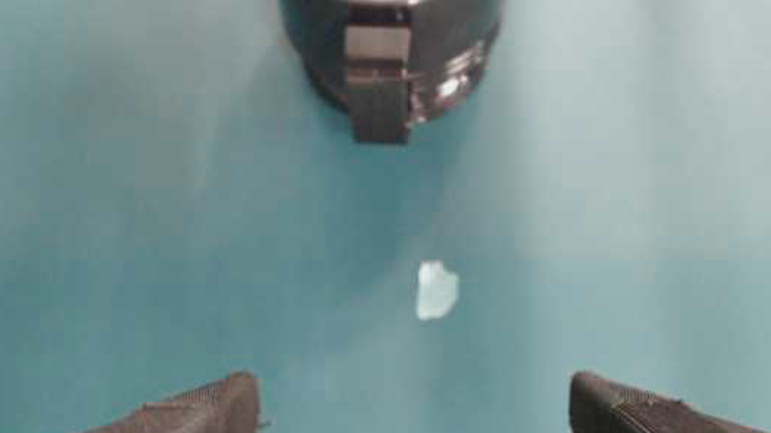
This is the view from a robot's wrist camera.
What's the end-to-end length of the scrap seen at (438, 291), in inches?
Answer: 0.8 in
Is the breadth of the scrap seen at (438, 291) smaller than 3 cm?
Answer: Yes
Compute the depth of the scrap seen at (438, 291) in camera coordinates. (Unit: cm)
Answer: 28.9 cm
